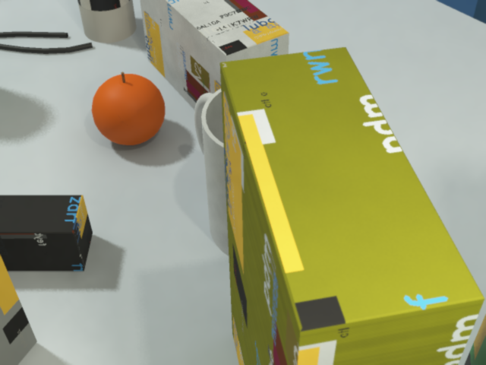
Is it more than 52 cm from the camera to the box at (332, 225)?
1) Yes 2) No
2) No
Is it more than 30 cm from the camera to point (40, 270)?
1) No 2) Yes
2) Yes
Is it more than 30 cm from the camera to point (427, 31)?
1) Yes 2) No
1) Yes
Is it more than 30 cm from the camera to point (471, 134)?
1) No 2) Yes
2) Yes
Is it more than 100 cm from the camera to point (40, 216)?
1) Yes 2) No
2) No
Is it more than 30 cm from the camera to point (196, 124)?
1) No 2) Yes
2) Yes
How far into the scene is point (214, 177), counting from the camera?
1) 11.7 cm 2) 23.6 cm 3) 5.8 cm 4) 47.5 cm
4) 47.5 cm
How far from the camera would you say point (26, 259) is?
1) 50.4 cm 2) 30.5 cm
1) 50.4 cm
